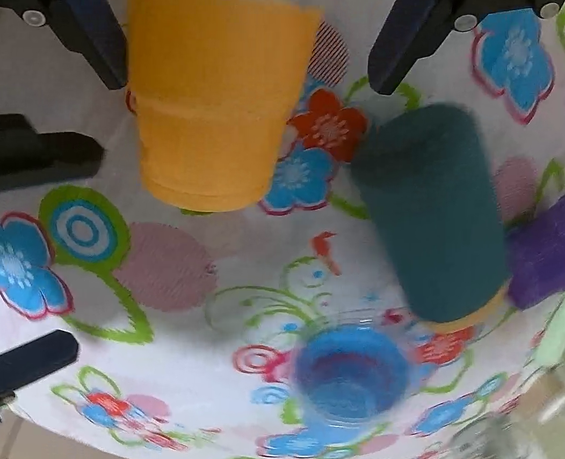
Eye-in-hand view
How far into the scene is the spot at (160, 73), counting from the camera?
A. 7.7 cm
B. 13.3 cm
A

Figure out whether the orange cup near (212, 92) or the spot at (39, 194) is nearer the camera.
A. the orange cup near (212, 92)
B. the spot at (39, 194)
A

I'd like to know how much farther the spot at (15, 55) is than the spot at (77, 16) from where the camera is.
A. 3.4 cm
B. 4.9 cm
B

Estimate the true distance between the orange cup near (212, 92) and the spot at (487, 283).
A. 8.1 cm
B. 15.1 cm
B

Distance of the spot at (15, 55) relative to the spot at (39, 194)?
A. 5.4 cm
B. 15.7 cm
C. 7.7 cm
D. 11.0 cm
C

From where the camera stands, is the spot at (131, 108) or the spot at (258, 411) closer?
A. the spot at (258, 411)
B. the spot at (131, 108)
B

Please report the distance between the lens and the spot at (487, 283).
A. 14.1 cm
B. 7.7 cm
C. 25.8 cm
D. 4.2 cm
A

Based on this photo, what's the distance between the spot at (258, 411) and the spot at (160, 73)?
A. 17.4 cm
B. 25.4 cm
B

